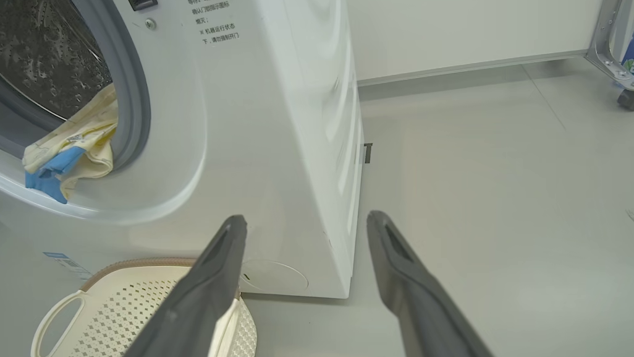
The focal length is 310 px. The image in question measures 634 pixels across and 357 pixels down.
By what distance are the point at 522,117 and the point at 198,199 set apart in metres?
0.717

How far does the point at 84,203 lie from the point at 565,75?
3.500 ft

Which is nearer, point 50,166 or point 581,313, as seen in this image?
point 50,166

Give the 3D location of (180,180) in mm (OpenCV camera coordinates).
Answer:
(-163, 2, 356)

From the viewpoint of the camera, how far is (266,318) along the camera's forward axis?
503 mm

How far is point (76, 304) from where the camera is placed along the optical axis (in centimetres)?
62.8

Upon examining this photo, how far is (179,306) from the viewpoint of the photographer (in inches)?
2.67

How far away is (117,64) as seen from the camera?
260mm

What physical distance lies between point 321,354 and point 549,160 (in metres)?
0.558

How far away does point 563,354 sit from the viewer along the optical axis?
377mm

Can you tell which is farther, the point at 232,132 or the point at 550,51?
the point at 550,51

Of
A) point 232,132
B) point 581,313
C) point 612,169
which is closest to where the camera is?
point 232,132

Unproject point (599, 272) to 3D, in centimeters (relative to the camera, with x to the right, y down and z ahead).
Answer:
(40.7, 13.6, 43.7)

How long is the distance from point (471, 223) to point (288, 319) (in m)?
0.357

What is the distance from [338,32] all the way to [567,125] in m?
0.554

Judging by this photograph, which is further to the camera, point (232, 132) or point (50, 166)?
point (50, 166)

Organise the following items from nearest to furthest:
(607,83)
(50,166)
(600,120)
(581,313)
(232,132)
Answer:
(232,132), (50,166), (581,313), (600,120), (607,83)

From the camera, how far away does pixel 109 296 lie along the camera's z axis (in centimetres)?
48.6

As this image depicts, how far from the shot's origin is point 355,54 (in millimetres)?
753

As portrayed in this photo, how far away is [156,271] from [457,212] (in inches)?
20.97

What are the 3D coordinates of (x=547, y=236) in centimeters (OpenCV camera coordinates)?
(37.1, 9.3, 49.6)

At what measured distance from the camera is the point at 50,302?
0.618m

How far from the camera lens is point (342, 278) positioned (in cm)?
42.3
